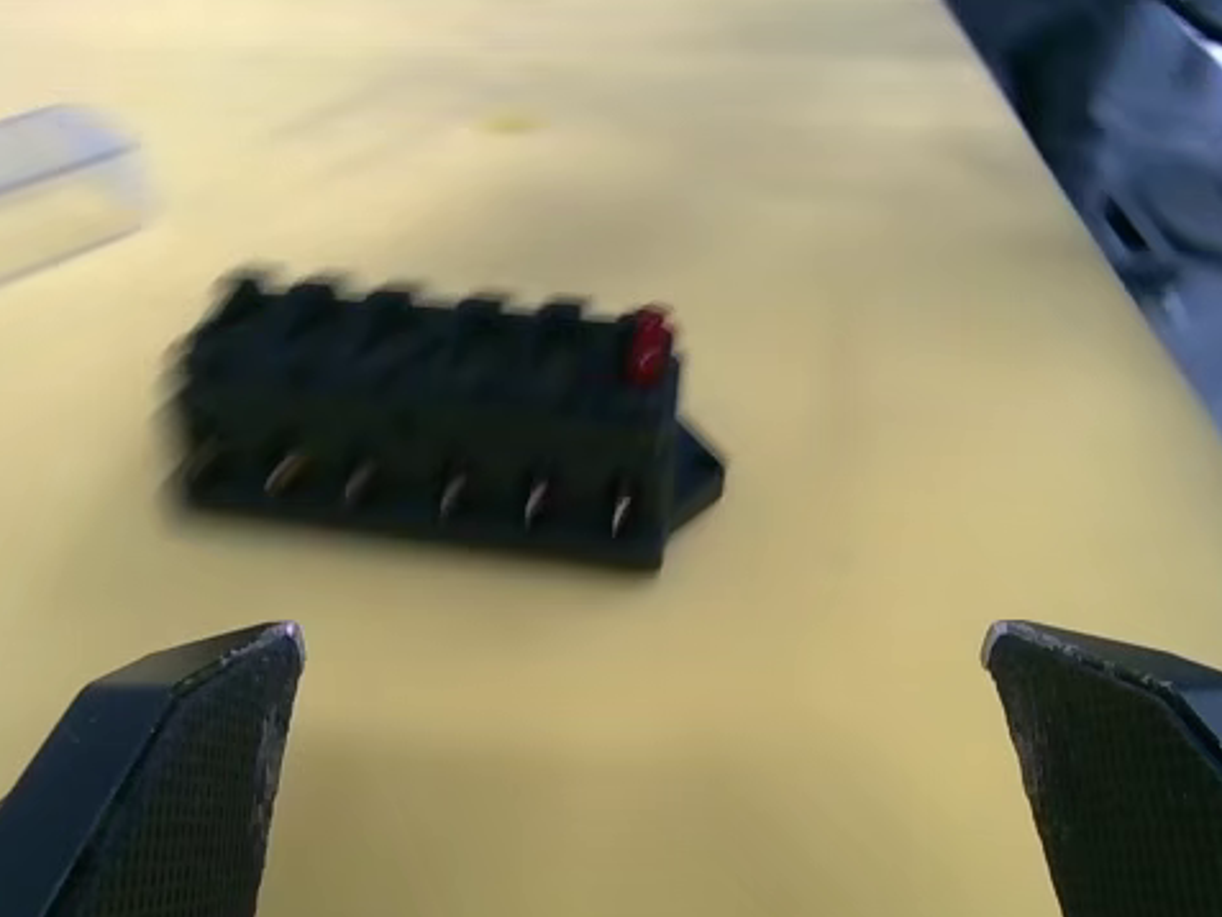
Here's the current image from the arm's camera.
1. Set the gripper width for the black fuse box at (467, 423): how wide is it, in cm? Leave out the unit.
4.2
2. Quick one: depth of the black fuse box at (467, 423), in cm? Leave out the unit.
16.6
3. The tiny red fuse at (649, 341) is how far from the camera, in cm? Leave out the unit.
16.7
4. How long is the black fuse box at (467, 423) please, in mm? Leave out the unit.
94
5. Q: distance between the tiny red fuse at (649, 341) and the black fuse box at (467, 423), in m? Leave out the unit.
0.033
